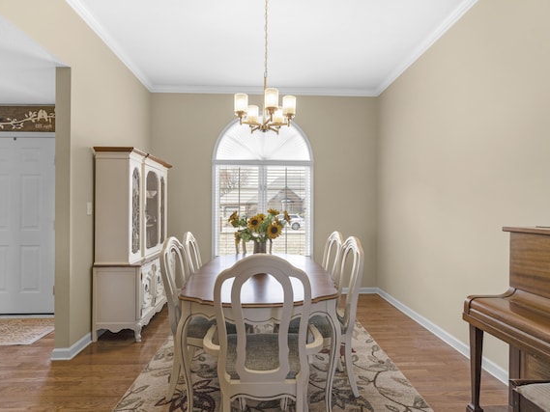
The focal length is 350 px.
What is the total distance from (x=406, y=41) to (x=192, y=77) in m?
2.53

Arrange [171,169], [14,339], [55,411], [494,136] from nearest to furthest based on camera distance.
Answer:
[55,411] → [494,136] → [14,339] → [171,169]

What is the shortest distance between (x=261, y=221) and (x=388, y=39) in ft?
7.45

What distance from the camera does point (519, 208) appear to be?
2.29 meters

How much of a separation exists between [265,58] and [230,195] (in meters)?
1.90

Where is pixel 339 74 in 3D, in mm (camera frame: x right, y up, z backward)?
(803, 1632, -4356)

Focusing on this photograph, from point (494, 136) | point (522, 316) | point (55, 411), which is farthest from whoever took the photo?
point (494, 136)

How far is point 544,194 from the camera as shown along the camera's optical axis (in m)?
2.09

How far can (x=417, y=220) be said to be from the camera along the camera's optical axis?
375 cm

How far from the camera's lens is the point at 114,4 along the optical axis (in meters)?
2.84

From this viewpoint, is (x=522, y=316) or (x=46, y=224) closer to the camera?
(x=522, y=316)

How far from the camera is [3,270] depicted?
392 cm

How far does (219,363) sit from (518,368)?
1574 mm

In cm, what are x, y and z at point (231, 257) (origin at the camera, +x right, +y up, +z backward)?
(-41, -48, -325)

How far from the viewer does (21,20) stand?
7.31ft

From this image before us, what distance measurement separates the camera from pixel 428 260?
11.5 ft

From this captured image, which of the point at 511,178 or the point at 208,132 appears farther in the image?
the point at 208,132

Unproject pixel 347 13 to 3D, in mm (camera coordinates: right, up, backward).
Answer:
(616, 1643, -2983)

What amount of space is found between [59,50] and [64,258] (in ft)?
5.22

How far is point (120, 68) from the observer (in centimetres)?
376

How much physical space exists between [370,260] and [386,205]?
836mm

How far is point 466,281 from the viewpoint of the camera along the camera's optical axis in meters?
2.86

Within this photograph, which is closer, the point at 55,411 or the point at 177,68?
the point at 55,411
